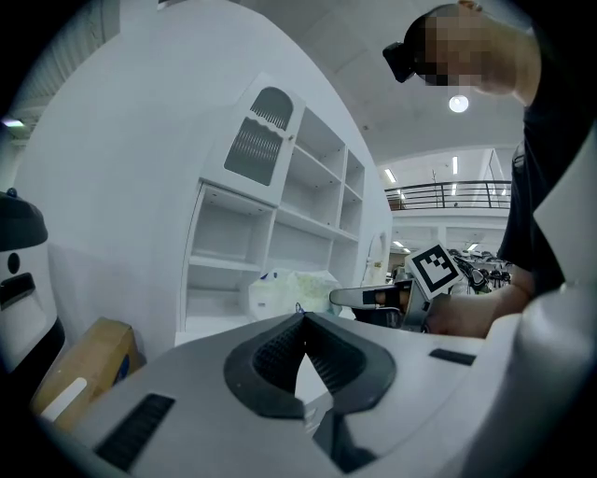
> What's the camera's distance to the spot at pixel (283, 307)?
Estimated at 17.5 cm.
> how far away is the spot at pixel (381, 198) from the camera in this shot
Approximately 189.7 cm.
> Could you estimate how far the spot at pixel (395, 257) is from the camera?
Its depth is about 542.1 cm.
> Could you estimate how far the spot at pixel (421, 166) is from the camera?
Around 384.7 cm.
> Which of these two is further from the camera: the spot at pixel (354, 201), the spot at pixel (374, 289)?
Looks like the spot at pixel (354, 201).
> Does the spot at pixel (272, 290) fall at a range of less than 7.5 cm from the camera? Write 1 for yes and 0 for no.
0
